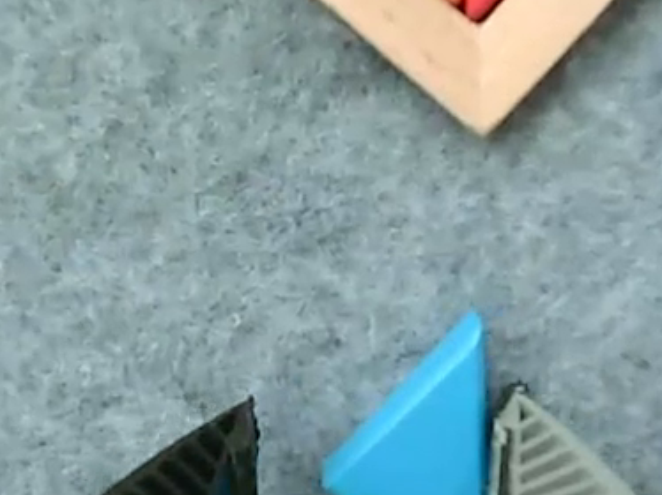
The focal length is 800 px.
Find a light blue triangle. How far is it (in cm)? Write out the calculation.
Pixel: (420, 458)
Edge pixels: (329, 456), (487, 455)
Size in pixels = sqrt((487 - 329)^2 + (456 - 455)^2) = 158 px
True size ≈ 2.4 cm
Depth = focal length * true size / size in pixels = 800 * 2.4 / 158 = 12.2 cm
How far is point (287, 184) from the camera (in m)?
0.114
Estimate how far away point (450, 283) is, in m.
0.117
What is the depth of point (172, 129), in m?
0.112
